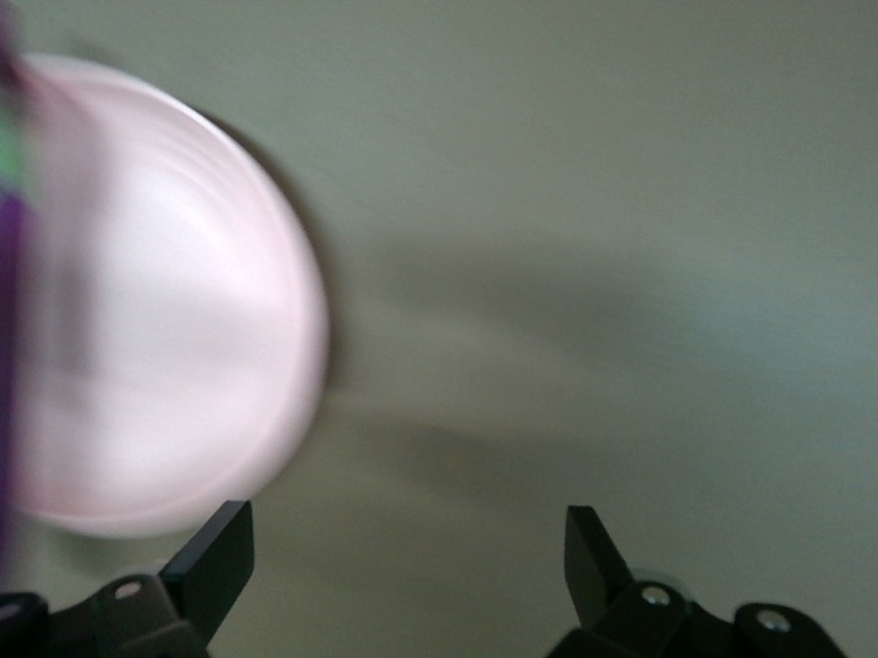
<question>If the gripper moves 0.04 metres in the direction it points, is it still short of the pink plate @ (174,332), or not?</question>
<answer>Yes.</answer>
<question>How far sideways must you move the gripper to be aligned with the pink plate?</question>
<answer>Roughly 0.111 metres left.</answer>
<question>In camera terms, does the TCP go up or down to point at the pink plate?</question>
<answer>Up in the wrist-cam view.</answer>
